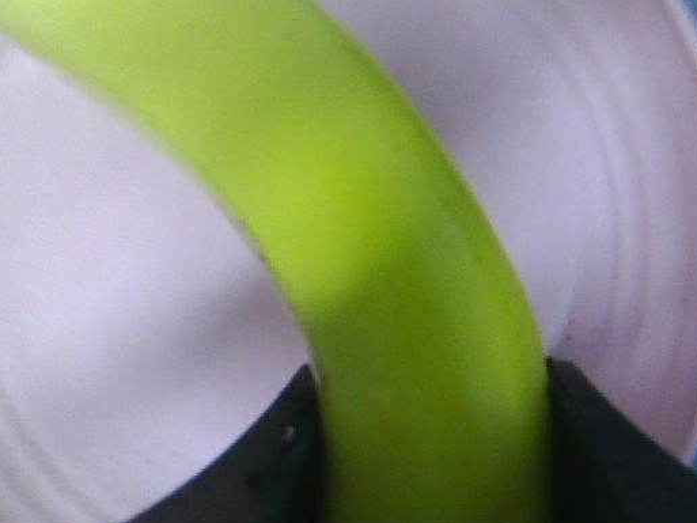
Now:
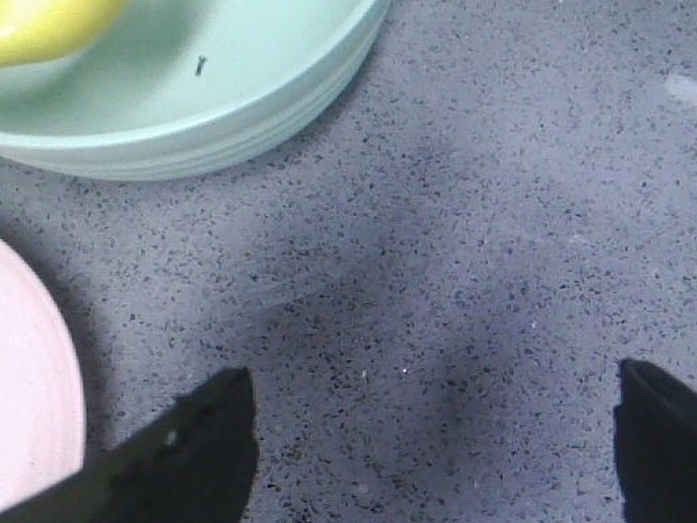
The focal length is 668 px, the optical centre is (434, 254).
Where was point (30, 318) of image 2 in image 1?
[664, 136]
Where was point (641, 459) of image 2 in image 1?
on the gripper
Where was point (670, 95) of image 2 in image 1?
out of view
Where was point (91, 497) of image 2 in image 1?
on the gripper
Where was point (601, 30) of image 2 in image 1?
out of view
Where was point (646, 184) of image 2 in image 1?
out of view
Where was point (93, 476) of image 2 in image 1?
on the gripper
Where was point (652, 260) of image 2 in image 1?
out of view
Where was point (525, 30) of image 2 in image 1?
out of view
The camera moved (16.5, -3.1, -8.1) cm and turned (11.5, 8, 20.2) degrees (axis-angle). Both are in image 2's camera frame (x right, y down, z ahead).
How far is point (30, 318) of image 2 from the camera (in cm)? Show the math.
In image 1: (664, 136)
Lens distortion: small
Corrected for the turn = (664, 136) rotated by (-11.5, -8, -20.2) degrees = (533, 218)
Shift in x = 533 - 30 = 503 px
Pixels from centre = 533 - 434 = 99 px
Depth = (focal length × move right - pixels from centre × move ahead) / shift = (668 × 16.5 - 99 × (-8.1)) / 503 = (11022 - (-801.9)) / 503 = 11823.9 / 503 = 23.5 cm
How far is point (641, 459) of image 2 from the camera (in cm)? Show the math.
In image 1: it moves with the camera, so can't triangulate
Depth ≈ 10.3 cm
